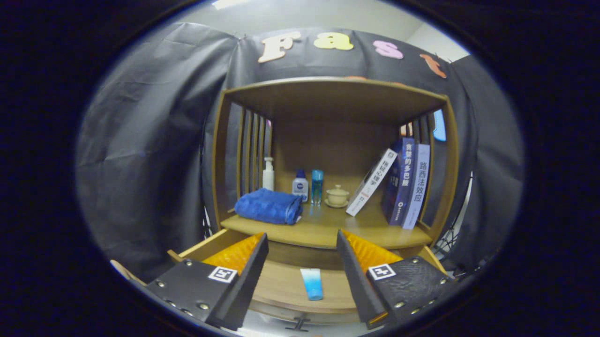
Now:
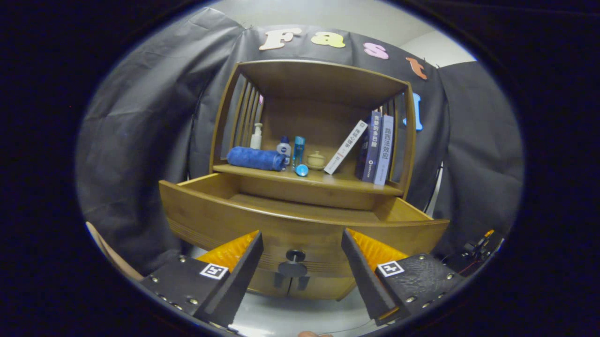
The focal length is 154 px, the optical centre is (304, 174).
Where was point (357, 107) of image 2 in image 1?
[382, 124]
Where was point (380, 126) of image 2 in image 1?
[414, 159]
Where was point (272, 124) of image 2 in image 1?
[284, 153]
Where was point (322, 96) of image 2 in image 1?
[338, 116]
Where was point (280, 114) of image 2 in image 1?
[293, 140]
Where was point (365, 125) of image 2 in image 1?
[395, 155]
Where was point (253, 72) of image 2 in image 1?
[249, 98]
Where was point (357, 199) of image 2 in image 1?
hidden
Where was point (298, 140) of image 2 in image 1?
[315, 174]
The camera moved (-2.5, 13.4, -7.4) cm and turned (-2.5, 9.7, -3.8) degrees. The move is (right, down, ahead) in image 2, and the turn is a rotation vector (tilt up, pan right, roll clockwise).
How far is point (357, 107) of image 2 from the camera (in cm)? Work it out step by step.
Same point in image 1: (382, 124)
Lens distortion: too large to triangulate
Depth: about 64.3 cm
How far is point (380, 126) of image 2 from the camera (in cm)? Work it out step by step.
Same point in image 1: (414, 159)
Lens distortion: too large to triangulate
Depth: about 43.6 cm
